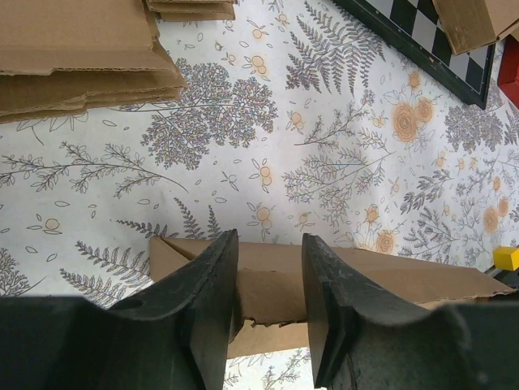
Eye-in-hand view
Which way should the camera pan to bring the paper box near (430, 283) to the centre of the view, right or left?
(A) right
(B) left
(A)
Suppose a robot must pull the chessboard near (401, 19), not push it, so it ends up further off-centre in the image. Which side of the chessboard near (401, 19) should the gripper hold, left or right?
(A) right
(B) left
(A)
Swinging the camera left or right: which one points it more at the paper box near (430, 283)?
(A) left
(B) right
(B)
